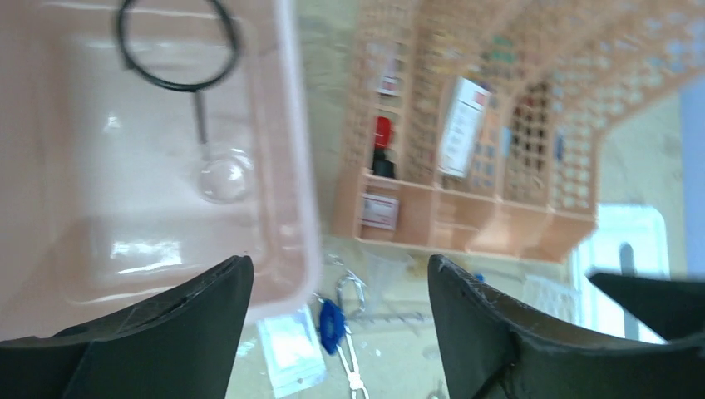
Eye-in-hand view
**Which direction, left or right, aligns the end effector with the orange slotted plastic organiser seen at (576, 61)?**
Right, as far as I can tell.

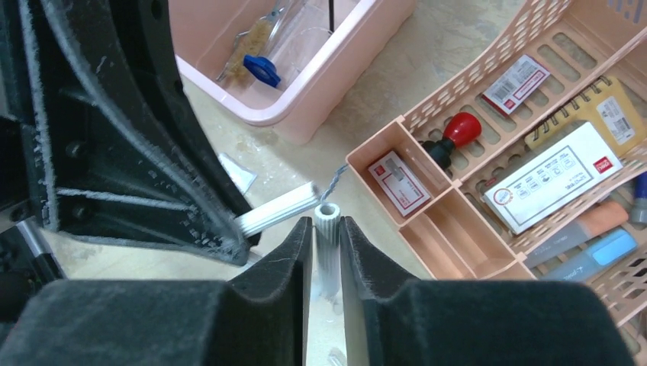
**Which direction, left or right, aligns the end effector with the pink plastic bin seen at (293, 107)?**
Left, as far as I can tell.

